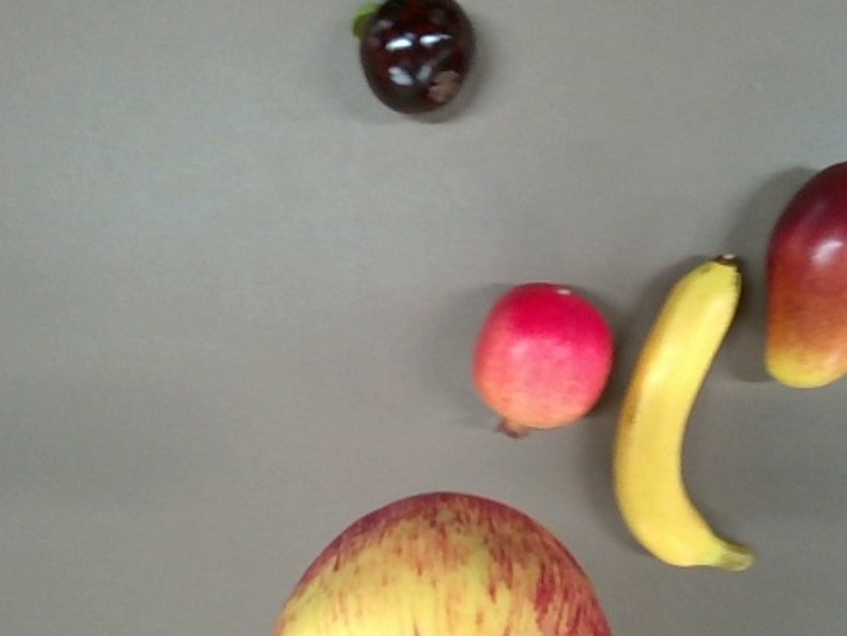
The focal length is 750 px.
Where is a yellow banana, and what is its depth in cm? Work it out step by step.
Position in the image: (677, 423)
Endpoints: (674, 285), (684, 565)
Size in pixels = sqrt((684 - 674)^2 + (565 - 285)^2) = 280 px
Physical size: about 16.8 cm
Distance from the camera = focal length * physical size / size in pixels = 750 * 16.8 / 280 = 45.0 cm
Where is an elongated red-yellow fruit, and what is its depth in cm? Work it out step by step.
Position in the image: (834, 273)
Endpoints: (832, 382), (837, 167)
Size in pixels = sqrt((837 - 832)^2 + (382 - 167)^2) = 215 px
Physical size: about 11.4 cm
Distance from the camera = focal length * physical size / size in pixels = 750 * 11.4 / 215 = 39.8 cm
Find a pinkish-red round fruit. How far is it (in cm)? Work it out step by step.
Position in the image: (542, 358)
Endpoints: (543, 283), (543, 427)
Size in pixels = 427 - 283 = 144 px
Physical size: about 7.7 cm
Distance from the camera = focal length * physical size / size in pixels = 750 * 7.7 / 144 = 40.1 cm
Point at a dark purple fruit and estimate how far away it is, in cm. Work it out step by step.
Position in the image: (417, 48)
Endpoints: (359, 60), (472, 38)
Size in pixels = sqrt((472 - 359)^2 + (60 - 38)^2) = 115 px
Physical size: about 5.9 cm
Distance from the camera = focal length * physical size / size in pixels = 750 * 5.9 / 115 = 38.5 cm
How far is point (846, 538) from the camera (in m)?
0.474
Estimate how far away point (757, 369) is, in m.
0.451
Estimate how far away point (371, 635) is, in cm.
12.9
